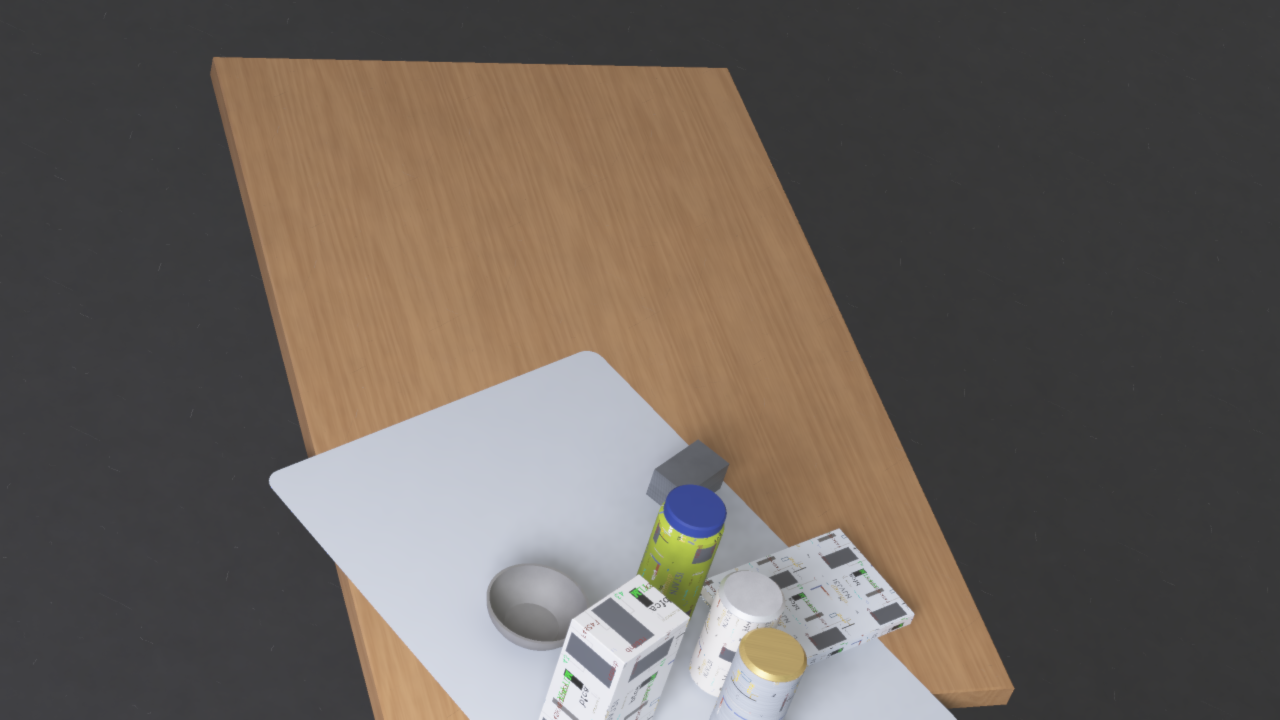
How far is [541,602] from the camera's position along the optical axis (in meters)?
2.63

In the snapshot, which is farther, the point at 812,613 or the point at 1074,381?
the point at 1074,381

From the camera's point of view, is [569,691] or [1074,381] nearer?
[569,691]

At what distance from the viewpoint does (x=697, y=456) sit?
9.144 feet

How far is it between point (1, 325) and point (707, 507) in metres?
1.80

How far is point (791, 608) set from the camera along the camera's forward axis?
269.1 cm

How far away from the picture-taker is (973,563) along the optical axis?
4158 millimetres

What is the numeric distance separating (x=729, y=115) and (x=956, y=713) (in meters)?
1.08

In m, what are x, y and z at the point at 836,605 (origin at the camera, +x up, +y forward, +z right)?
(-0.249, 2.709, 0.199)

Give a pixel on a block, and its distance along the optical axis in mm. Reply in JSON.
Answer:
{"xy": [688, 471], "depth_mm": 2767}

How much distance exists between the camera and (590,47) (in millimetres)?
4913

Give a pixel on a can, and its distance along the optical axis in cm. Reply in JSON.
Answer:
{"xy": [731, 622], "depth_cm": 253.0}

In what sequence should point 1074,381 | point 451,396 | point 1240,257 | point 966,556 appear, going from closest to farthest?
1. point 451,396
2. point 966,556
3. point 1074,381
4. point 1240,257

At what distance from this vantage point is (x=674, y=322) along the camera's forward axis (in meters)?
2.99

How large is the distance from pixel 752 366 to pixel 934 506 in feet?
4.35

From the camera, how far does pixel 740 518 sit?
279.0cm

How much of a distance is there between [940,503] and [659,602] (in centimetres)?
184.8

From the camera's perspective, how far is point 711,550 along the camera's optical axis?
2575 millimetres

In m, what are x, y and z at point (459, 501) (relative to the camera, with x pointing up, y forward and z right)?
(-0.144, 2.711, -0.183)
